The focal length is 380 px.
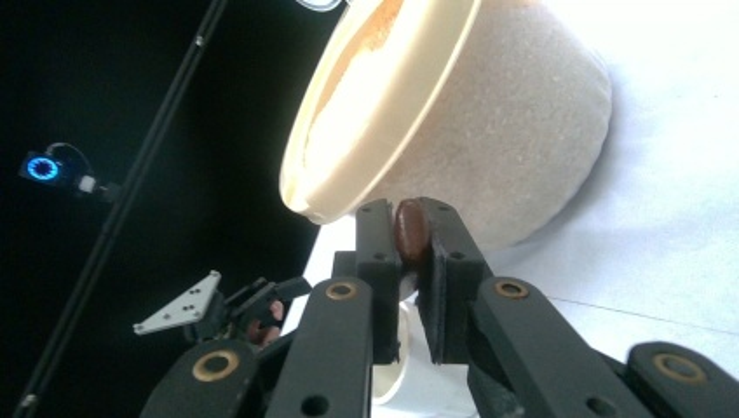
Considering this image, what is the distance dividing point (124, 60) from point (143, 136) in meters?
0.223

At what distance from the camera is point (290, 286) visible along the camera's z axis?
438mm

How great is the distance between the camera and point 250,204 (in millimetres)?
1219

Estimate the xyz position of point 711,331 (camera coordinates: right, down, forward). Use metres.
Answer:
(0.140, 0.050, 0.153)

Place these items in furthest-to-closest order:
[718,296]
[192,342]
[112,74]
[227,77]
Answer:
1. [227,77]
2. [112,74]
3. [192,342]
4. [718,296]

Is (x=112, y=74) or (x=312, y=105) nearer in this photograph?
(x=312, y=105)

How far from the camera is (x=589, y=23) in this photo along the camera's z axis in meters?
0.275

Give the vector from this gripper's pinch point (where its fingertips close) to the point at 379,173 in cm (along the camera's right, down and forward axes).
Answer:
(-0.4, -2.2, 5.7)

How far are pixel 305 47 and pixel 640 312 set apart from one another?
1347 millimetres

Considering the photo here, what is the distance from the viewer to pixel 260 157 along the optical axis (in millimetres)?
1240

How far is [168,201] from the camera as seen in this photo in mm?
1111

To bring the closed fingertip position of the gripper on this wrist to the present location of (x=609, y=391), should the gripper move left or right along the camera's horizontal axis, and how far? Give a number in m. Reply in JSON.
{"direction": "right", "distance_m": 0.022}

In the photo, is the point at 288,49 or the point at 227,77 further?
the point at 288,49

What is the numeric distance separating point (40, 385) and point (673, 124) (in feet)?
4.418

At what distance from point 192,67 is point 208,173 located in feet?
1.082

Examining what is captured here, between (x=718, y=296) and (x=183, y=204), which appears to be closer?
(x=718, y=296)

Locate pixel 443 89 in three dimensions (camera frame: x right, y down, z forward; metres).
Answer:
(0.032, -0.051, 0.163)

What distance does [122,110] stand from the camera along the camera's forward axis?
1.069m

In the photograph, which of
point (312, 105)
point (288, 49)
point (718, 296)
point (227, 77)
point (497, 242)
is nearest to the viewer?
point (718, 296)

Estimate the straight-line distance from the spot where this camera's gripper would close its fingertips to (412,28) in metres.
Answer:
0.087

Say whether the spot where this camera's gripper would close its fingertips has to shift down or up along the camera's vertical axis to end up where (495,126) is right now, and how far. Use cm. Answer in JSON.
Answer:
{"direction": "up", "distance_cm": 4.5}

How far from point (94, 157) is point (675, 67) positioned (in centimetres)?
123.9

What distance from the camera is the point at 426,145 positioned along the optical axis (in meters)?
0.176

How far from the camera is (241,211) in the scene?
120.4cm

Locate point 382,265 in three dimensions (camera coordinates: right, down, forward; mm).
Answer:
(3, 12, 80)

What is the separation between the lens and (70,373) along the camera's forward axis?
0.985 m
